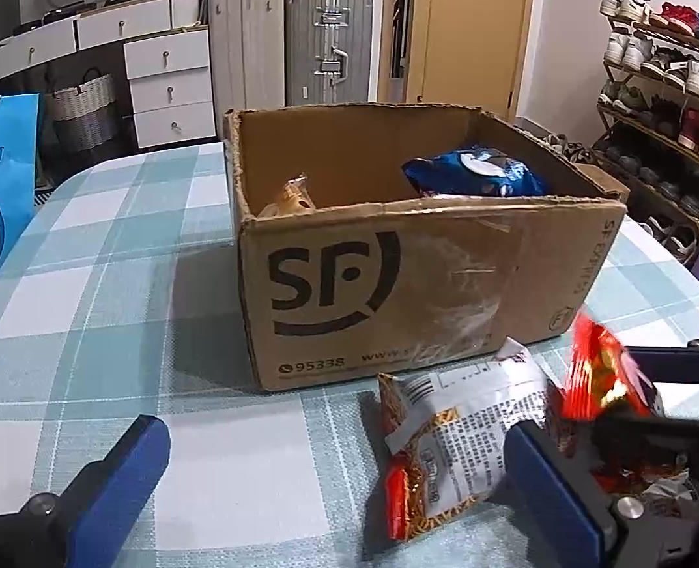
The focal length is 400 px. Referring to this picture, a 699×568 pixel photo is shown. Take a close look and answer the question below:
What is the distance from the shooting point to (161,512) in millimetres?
146

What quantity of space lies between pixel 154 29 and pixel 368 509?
1808mm

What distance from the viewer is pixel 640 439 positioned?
114 mm

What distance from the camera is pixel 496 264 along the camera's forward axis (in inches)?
7.07

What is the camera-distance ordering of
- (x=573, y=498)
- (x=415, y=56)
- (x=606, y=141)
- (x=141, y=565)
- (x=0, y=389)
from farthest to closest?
(x=415, y=56), (x=606, y=141), (x=0, y=389), (x=141, y=565), (x=573, y=498)

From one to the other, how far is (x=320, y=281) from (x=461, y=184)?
0.336 ft

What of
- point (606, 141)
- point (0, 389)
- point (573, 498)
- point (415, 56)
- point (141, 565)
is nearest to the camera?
point (573, 498)

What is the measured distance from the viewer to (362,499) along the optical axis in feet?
0.530

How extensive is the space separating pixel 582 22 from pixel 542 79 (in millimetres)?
580

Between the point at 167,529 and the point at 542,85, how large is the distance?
2997 millimetres

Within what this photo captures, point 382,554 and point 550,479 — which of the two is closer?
point 550,479

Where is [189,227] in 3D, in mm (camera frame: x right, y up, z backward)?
(-142, 52, -337)

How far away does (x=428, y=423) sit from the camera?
0.510ft

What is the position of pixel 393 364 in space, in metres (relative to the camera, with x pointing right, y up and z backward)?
(0.024, -0.042, -0.209)

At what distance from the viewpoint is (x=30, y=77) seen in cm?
132.8

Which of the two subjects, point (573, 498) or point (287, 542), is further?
point (287, 542)

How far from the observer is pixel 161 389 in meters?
0.201

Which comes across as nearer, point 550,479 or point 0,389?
point 550,479

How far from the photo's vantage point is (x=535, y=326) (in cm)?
22.2

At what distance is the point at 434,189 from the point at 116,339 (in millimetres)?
218

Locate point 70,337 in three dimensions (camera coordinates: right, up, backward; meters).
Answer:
(-0.190, -0.034, -0.224)

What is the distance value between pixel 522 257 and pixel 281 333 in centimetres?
11.9

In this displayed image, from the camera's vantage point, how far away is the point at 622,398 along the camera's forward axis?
0.128 metres
